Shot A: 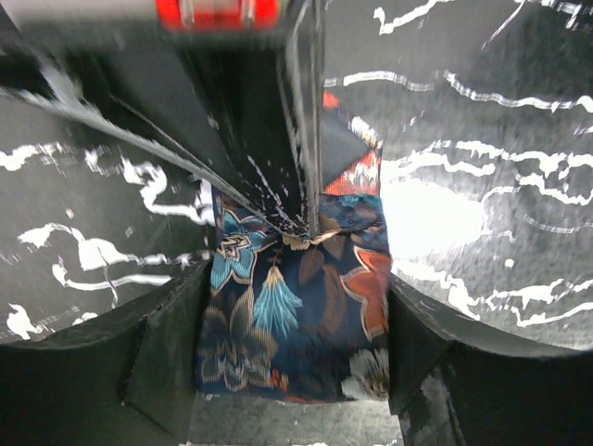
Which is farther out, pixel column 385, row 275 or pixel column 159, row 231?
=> Pixel column 159, row 231.
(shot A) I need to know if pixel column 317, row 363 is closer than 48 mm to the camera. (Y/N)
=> N.
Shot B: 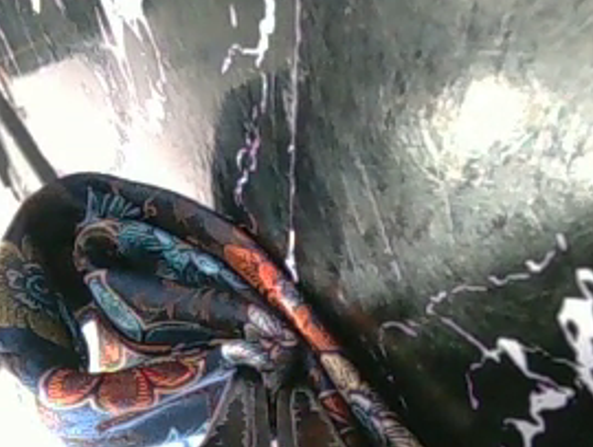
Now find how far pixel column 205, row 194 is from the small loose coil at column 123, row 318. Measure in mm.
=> 28 mm.
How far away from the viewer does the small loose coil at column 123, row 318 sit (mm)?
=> 139 mm.
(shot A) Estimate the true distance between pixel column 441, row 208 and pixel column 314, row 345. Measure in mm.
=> 101 mm.
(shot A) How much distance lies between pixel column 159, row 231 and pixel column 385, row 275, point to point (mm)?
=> 108 mm.
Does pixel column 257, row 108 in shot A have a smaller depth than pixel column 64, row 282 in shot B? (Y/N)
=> Y.
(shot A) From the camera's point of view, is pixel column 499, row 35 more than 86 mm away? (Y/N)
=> Y.
